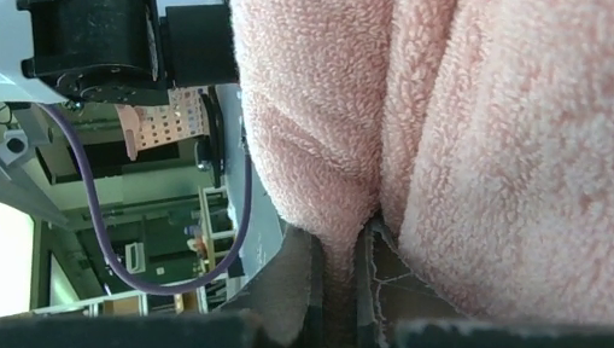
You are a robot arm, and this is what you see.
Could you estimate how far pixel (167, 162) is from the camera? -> approx. 165.9 inches
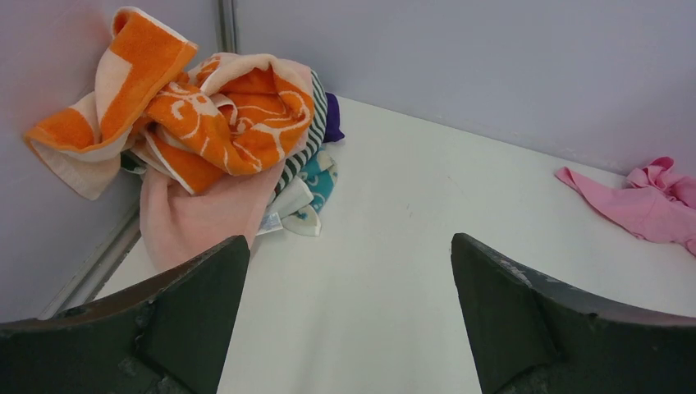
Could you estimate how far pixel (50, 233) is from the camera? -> approx. 15.3 inches
